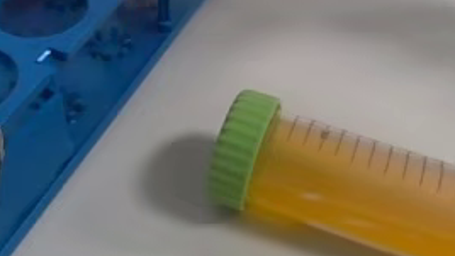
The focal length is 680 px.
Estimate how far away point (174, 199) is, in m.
0.200
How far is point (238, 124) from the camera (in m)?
0.183
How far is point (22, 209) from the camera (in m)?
0.185
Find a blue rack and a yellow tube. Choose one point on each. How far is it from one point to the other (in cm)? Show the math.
Blue rack: pixel (48, 36), depth ≈ 19.6 cm
Yellow tube: pixel (282, 168), depth ≈ 18.1 cm
Offset in the image plane ≈ 7.5 cm
Depth offset = 19.6 − 18.1 = 1.5 cm
Total distance = √(offset in the image plane² + depth offset²) = √(7.5² + 1.5²) = 7.6 cm
